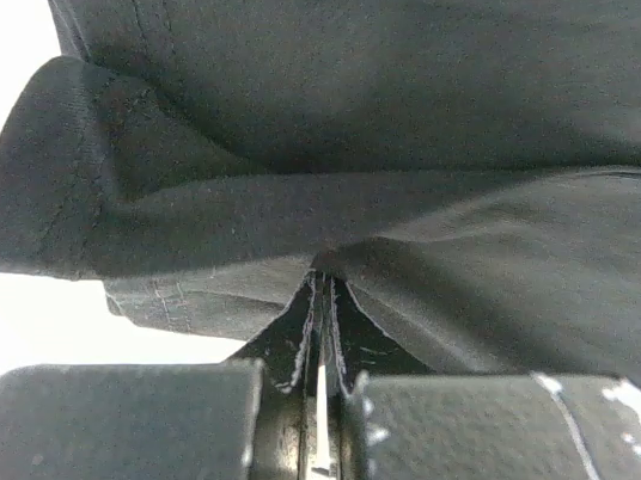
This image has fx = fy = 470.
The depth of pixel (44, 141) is 11 centimeters.
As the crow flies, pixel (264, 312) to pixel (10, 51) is 11 centimeters.
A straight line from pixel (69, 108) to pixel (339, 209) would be 7 centimeters long.
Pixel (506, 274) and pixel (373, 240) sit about 4 centimeters from each other.
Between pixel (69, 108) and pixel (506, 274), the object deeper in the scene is pixel (506, 274).
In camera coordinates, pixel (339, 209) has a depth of 11 centimeters.
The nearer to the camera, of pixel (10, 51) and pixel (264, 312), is pixel (10, 51).
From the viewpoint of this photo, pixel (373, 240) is 13 centimeters away.
